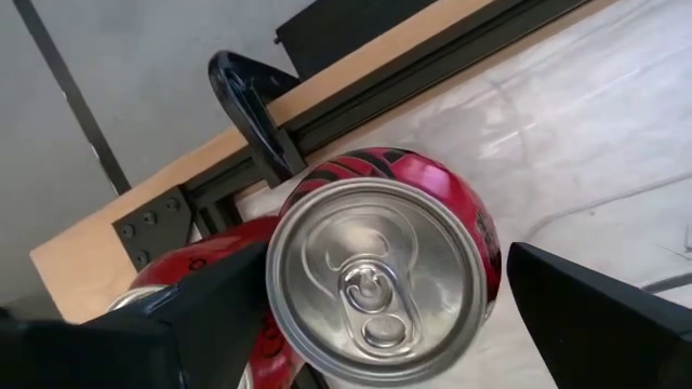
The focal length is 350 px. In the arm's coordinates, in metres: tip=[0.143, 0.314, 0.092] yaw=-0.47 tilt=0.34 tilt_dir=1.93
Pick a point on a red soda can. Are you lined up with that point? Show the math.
Red soda can: at (389, 269)
Going straight down, the gripper lands at: (381, 258)
Gap right in the image ≈ 0.005 m
Gap up in the image ≈ 0.003 m
Image right, in the arm's axes = (cos(yaw), sin(yaw)) = (cos(-0.47), sin(-0.47)) = (0.892, -0.453)
Image up, in the arm's axes = (-sin(yaw), cos(yaw)) = (0.453, 0.892)
Move = gap right × image right + gap up × image up = 0.005 × (0.892, -0.453) + 0.003 × (0.453, 0.892) = (0.006, 0.000) m
New position = tip + move = (0.143, 0.314) + (0.006, 0.000) = (0.149, 0.314) m
Distance to move = √(0.006² + 0.000²) = 0.006 m
Lined up (within 0.02 m)? 0.006 < 0.02, so yes
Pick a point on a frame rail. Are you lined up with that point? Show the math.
Frame rail: at (357, 88)
Going straight down, the gripper lands at: (381, 258)
Gap right in the image ≈ -0.028 m
Gap up in the image ≈ 0.068 m
Image right, in the arm's axes = (cos(yaw), sin(yaw)) = (cos(-0.47), sin(-0.47)) = (0.892, -0.453)
Image up, in the arm's axes = (-sin(yaw), cos(yaw)) = (0.453, 0.892)
Move = gap right × image right + gap up × image up = -0.028 × (0.892, -0.453) + 0.068 × (0.453, 0.892) = (0.006, 0.073) m
New position = tip + move = (0.143, 0.314) + (0.006, 0.073) = (0.149, 0.387) m
Distance to move = √(0.006² + 0.073²) = 0.073 m
Lined up (within 0.02 m)? 0.073 ≥ 0.02, so no
